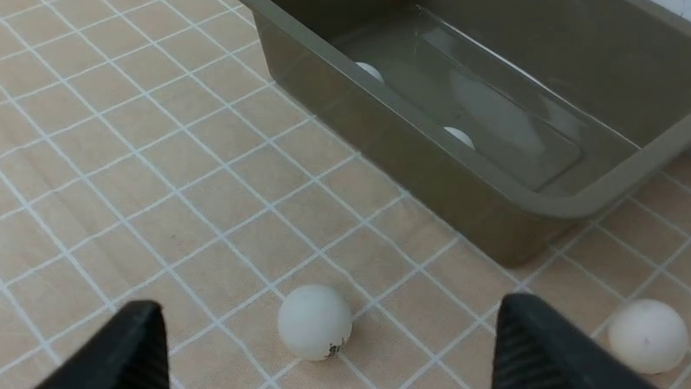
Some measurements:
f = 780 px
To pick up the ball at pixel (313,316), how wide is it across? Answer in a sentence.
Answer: Side to side, the width of the ball at pixel (313,316) is about 39 millimetres.
